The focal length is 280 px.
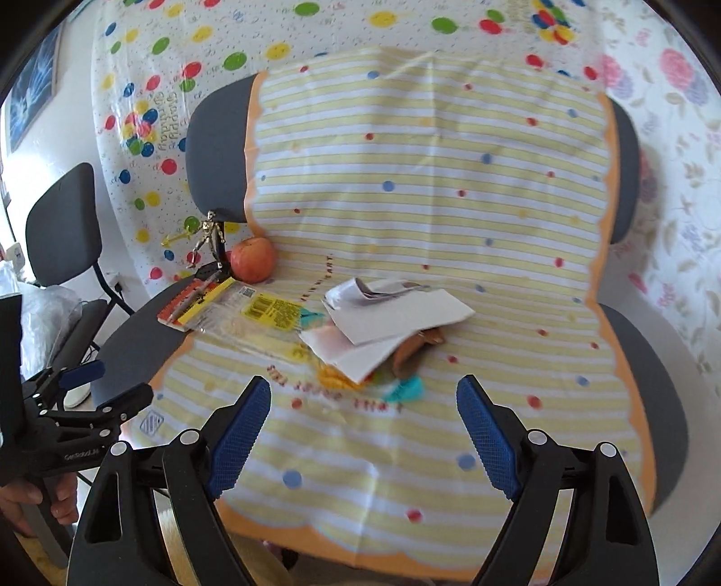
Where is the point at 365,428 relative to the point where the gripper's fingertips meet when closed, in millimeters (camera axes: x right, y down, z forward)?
(0, 63, 84)

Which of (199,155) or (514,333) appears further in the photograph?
(199,155)

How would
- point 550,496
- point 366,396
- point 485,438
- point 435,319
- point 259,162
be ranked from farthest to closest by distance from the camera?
point 259,162 → point 435,319 → point 366,396 → point 485,438 → point 550,496

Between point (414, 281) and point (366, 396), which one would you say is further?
point (414, 281)

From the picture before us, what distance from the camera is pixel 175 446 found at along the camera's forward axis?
0.200 ft

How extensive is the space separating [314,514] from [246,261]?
13.87 inches

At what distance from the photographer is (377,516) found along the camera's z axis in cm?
16.2

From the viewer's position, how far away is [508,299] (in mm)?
356

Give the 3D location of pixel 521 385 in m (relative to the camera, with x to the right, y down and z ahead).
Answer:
(0.160, 0.080, 0.242)

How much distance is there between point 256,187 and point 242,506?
420mm

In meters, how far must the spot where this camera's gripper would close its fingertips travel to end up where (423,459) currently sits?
0.111

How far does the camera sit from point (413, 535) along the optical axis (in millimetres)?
150

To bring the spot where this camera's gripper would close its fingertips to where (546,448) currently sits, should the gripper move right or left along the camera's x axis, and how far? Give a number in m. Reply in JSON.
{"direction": "right", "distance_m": 0.053}

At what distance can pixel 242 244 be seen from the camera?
1.353 ft

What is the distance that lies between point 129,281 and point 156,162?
439mm

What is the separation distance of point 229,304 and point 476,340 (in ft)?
0.972

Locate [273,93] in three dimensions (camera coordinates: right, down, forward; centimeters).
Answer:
(-14.0, -33.3, 32.1)

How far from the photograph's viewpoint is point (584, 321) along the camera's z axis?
0.305 m

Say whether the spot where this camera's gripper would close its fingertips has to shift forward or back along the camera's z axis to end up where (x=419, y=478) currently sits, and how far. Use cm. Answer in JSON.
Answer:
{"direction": "forward", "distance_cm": 4.8}

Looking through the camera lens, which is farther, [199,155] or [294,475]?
[199,155]

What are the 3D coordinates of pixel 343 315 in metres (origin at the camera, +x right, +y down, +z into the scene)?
(-0.022, 0.009, 0.304)

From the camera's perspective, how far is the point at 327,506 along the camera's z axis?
0.562 ft

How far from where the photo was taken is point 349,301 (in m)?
0.319

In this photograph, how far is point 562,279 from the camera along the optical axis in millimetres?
350

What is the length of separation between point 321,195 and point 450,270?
0.217 meters

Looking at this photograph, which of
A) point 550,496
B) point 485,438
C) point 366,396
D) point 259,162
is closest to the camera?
point 550,496

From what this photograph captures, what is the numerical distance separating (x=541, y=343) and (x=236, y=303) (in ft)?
1.236
